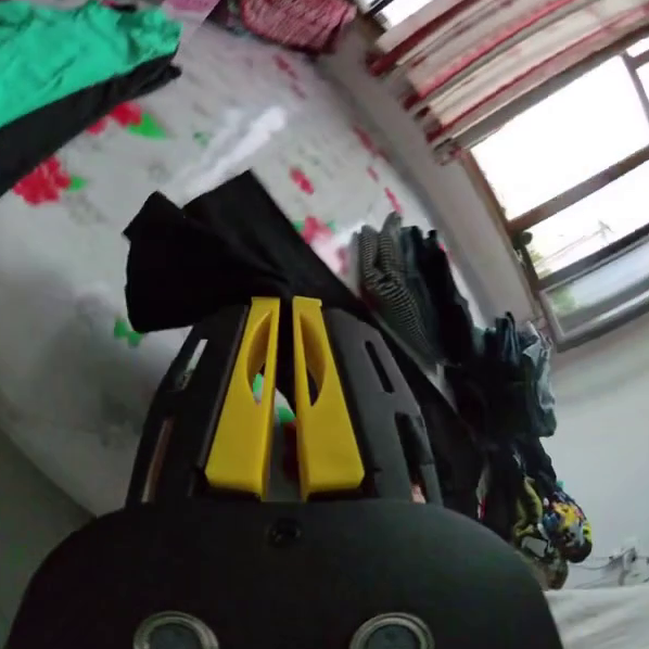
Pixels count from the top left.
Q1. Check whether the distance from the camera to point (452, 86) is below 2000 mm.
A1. Yes.

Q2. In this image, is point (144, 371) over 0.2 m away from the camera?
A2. Yes.

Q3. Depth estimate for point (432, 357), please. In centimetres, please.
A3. 83.9 cm.

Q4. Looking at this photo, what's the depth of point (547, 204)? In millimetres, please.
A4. 1755 mm.

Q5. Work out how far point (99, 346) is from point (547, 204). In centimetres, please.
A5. 251.5 cm.

